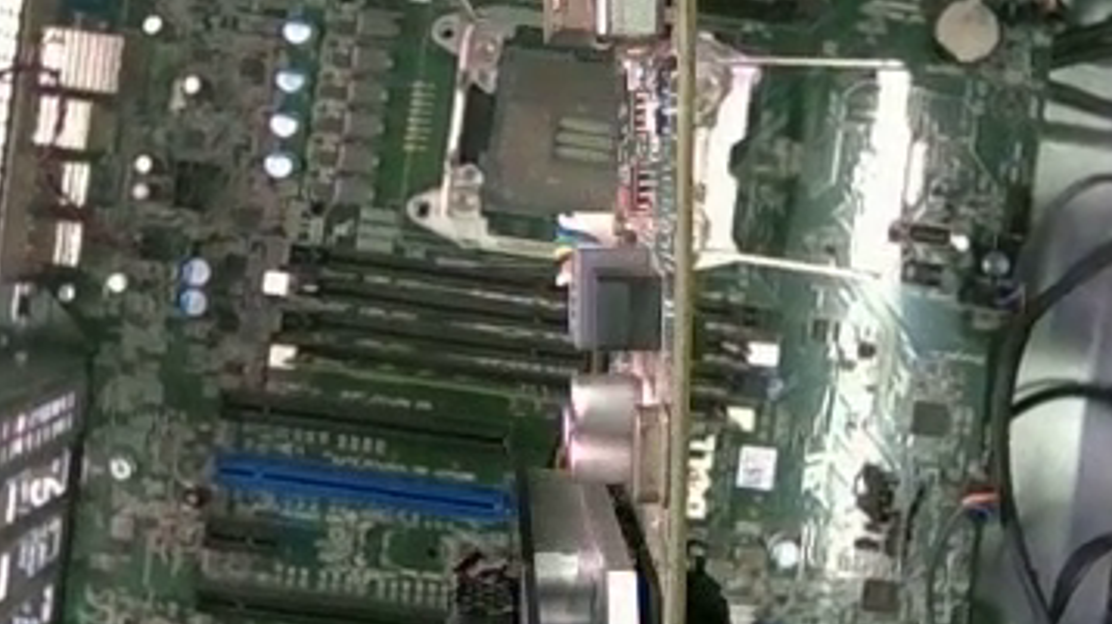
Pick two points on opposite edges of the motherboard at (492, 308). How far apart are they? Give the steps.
Physical size ~ 29.7 cm
Edge pixels: (20, 265), (982, 354)
Size in the image = sqrt((982 - 20)**2 + (354 - 265)**2) = 966 px
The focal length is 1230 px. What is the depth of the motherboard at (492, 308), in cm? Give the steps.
Distance from the camera = focal length * physical size / size in the image = 1230 * 29.7 / 966 = 37.8 cm
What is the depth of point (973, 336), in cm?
38.6
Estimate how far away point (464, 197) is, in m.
0.38
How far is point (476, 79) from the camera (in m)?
0.38
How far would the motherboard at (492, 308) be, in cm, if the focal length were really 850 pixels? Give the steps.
Distance from the camera = focal length * physical size / size in the image = 850 * 29.7 / 966 = 26.1 cm
